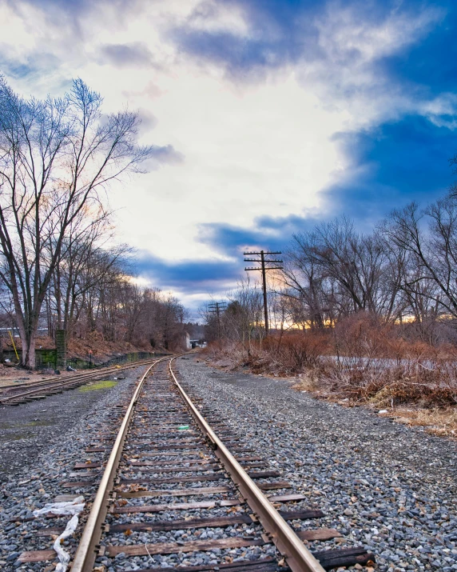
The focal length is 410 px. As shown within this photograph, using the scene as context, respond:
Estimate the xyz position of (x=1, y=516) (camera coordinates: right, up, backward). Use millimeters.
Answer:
(-2158, -2184, -3846)

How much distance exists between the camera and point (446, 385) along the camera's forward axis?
879 cm

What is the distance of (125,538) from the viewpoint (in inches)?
130

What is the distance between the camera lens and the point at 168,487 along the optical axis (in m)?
4.48

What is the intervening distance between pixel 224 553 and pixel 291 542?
1.70ft

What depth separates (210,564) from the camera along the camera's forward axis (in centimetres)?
287

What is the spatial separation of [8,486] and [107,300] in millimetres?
50198

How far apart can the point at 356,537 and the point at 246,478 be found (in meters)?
1.36

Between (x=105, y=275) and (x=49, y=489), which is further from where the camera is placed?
(x=105, y=275)

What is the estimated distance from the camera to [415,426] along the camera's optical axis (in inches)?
293

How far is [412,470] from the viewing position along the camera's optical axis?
4980 millimetres

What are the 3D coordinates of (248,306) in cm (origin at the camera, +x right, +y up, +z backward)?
(135, -132, -2686)

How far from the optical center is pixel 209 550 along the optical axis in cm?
309

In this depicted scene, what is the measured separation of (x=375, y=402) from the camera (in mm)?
9930

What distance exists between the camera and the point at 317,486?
14.6 feet

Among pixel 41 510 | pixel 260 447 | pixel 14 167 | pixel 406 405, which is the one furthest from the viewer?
pixel 14 167

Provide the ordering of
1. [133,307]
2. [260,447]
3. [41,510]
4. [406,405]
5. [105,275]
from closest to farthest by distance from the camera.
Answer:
[41,510], [260,447], [406,405], [105,275], [133,307]

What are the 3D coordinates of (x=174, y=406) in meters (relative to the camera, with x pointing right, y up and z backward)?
(-1.37, -3.04, -10.27)

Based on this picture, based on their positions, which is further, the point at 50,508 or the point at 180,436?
the point at 180,436

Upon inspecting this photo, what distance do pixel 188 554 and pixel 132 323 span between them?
60810 millimetres

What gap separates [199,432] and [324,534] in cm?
415

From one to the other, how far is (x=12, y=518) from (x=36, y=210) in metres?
24.1

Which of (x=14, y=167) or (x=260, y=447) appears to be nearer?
(x=260, y=447)
